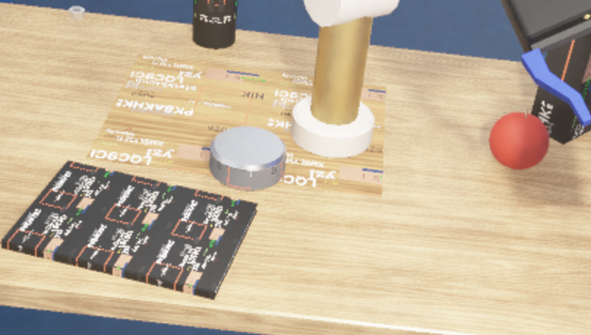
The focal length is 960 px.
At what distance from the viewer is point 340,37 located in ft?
3.440

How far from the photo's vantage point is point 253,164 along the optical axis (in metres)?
1.031

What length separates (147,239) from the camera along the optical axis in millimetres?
952

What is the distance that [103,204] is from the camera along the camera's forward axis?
991mm

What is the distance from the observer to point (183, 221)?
980 mm

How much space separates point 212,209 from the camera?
3.282ft

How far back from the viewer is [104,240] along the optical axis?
944 mm

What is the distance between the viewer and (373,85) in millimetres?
1270

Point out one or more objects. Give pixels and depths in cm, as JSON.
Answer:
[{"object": "book", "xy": [135, 228], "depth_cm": 96.3}]
